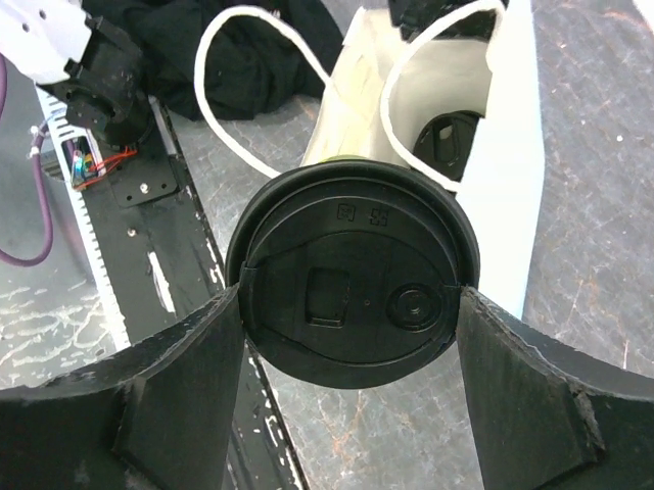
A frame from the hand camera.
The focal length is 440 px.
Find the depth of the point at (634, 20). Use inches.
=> About 24.9 in from the camera.
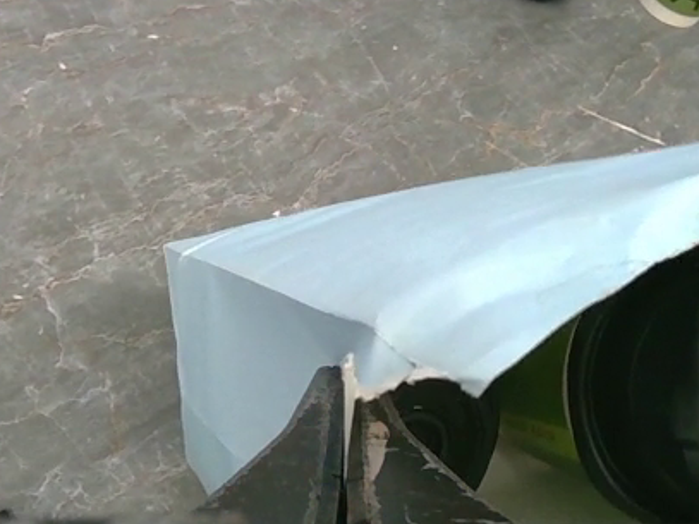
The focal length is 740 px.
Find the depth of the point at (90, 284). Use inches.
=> About 15.0 in from the camera.
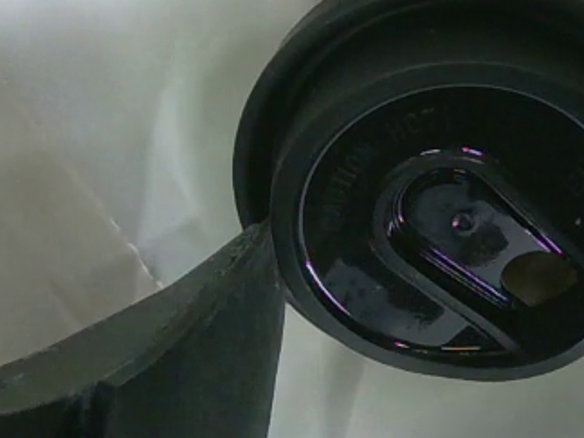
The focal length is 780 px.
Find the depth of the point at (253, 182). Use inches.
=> About 5.9 in from the camera.
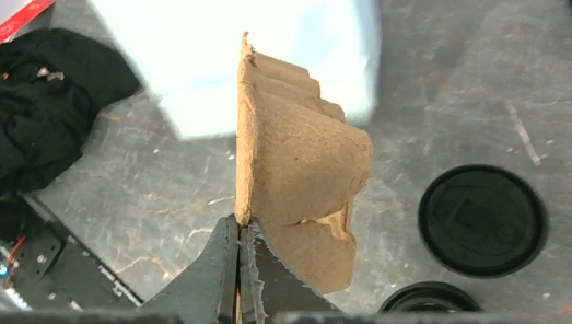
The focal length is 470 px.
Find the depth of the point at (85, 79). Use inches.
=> About 24.8 in from the camera.
